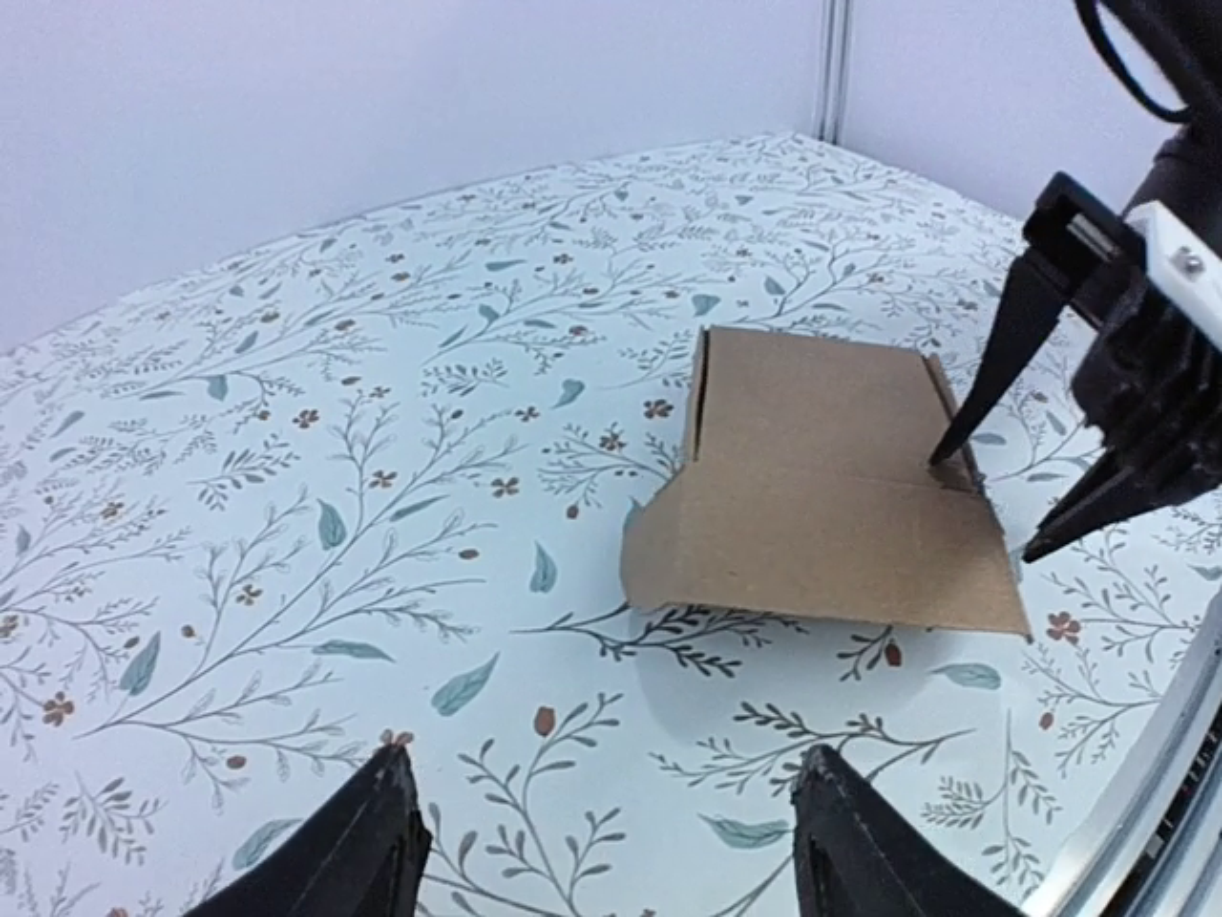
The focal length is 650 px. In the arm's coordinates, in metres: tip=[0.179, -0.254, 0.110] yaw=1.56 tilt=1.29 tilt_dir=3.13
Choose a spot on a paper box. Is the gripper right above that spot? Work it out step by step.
Paper box: at (804, 507)
Spot straight below the gripper: (607, 899)
Error right in the picture: about 0.062 m
Error up in the picture: about 0.101 m
Picture right, in the arm's axes = (cos(yaw), sin(yaw)) = (cos(1.56), sin(1.56)) = (0.011, 1.000)
Picture up, in the arm's axes = (-sin(yaw), cos(yaw)) = (-1.000, 0.011)
Move = error right * picture right + error up * picture up = 0.062 * (0.011, 1.000) + 0.101 * (-1.000, 0.011) = (-0.100, 0.063) m
Goal = tip + move = (0.179, -0.254) + (-0.100, 0.063) = (0.079, -0.191) m
Distance to move = sqrt((-0.100)^2 + 0.063^2) = 0.118 m
Lined up (within 0.02 m)? 0.118 >= 0.02, so no
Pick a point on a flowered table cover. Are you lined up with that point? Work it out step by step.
Flowered table cover: at (325, 482)
Spot straight below the gripper: (607, 899)
Error right in the picture: about -0.140 m
Error up in the picture: about 0.184 m
Picture right, in the arm's axes = (cos(yaw), sin(yaw)) = (cos(1.56), sin(1.56)) = (0.011, 1.000)
Picture up, in the arm's axes = (-sin(yaw), cos(yaw)) = (-1.000, 0.011)
Move = error right * picture right + error up * picture up = -0.140 * (0.011, 1.000) + 0.184 * (-1.000, 0.011) = (-0.186, -0.138) m
Goal = tip + move = (0.179, -0.254) + (-0.186, -0.138) = (-0.007, -0.392) m
Distance to move = sqrt((-0.186)^2 + (-0.138)^2) = 0.232 m
Lined up (within 0.02 m)? 0.232 >= 0.02, so no
